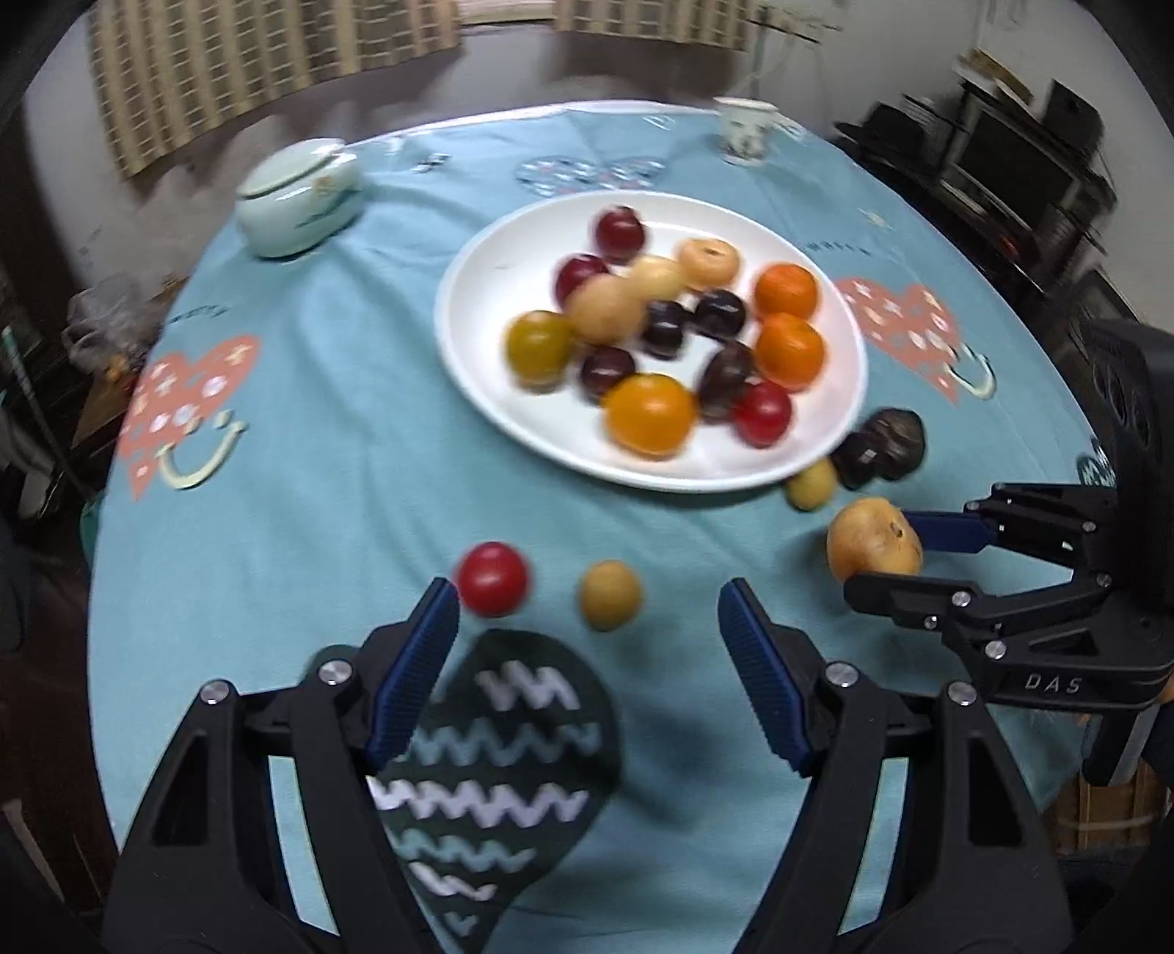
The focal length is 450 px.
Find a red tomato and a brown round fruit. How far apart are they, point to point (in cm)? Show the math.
Red tomato: at (491, 574), depth ≈ 16.9 cm
Brown round fruit: at (605, 312), depth ≈ 21.4 cm
Difference in the image plane ≈ 12.7 cm
Depth difference = 21.4 − 16.9 = 4.5 cm
Total distance = √(difference in the image plane² + depth difference²) = √(12.7² + 4.5²) = 13.5 cm
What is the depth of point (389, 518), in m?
0.200
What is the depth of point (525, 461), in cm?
22.1
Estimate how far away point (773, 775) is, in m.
0.146
